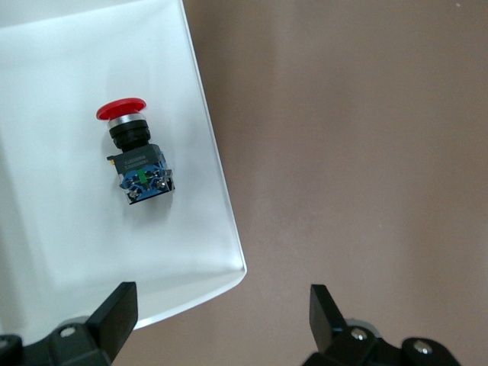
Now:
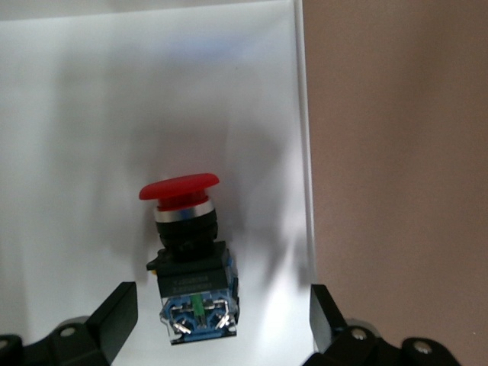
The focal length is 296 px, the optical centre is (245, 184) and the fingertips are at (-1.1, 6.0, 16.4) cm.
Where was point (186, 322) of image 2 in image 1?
[137, 190]
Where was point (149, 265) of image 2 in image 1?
[108, 157]
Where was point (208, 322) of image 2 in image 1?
[150, 186]
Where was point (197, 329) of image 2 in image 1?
[144, 191]
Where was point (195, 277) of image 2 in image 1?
[137, 157]
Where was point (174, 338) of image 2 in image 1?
[131, 201]
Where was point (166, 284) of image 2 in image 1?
[120, 165]
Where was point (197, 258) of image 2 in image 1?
[137, 147]
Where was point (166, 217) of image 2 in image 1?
[113, 124]
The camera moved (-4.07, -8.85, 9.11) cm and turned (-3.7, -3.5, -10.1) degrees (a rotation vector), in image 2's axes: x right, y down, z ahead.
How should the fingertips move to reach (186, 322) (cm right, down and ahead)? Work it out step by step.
Same point in image 1: (137, 190)
Lens distortion: small
With the camera's turn undone = (137, 190) rotated by (3.7, 3.5, 10.1) degrees = (159, 154)
Parallax in y = 154 − 322 = -168 px
Pixels from centre = 154 − 184 = -30 px
Depth = (focal length × move down − pixels from centre × move ahead) ÷ parallax = (296 × (-8.85) − (-30) × 9.11) ÷ (-168) = (-2619.6 − (-273.3)) ÷ (-168) = -2346.3 ÷ (-168) = 14.0 cm
Right of the camera = (x − centre x) × depth ÷ focal length = (186 − 245) × 14.0 ÷ 296 = -2.8 cm
Down from the camera = (y − centre y) × depth ÷ focal length = (322 − 184) × 14.0 ÷ 296 = 6.5 cm
From the fingertips = (right, down, depth) − fingertips = (-2.8, 6.5, 14.0) − (-1.1, 6.0, 16.4) = (-1.7, 0.5, -2.4) cm
If I closed now, would that point be between the fingertips? yes
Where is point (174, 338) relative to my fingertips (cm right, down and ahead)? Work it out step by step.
Same point in image 1: (131, 201)
Lens distortion: small
With the camera's turn undone = (131, 201) rotated by (3.7, 3.5, 10.1) degrees = (152, 164)
Parallax in y = 164 − 338 = -174 px
Pixels from centre = 164 − 184 = -20 px
Depth = (focal length × move down − pixels from centre × move ahead) ÷ parallax = (296 × (-8.85) − (-20) × 9.11) ÷ (-174) = (-2619.6 − (-182.2)) ÷ (-174) = -2437.4 ÷ (-174) = 14.0 cm
Right of the camera = (x − centre x) × depth ÷ focal length = (174 − 245) × 14.0 ÷ 296 = -3.4 cm
Down from the camera = (y − centre y) × depth ÷ focal length = (338 − 184) × 14.0 ÷ 296 = 7.3 cm
From the fingertips = (right, down, depth) − fingertips = (-3.4, 7.3, 14.0) − (-1.1, 6.0, 16.4) = (-2.3, 1.3, -2.4) cm
If I closed now, would that point be between the fingertips? maybe
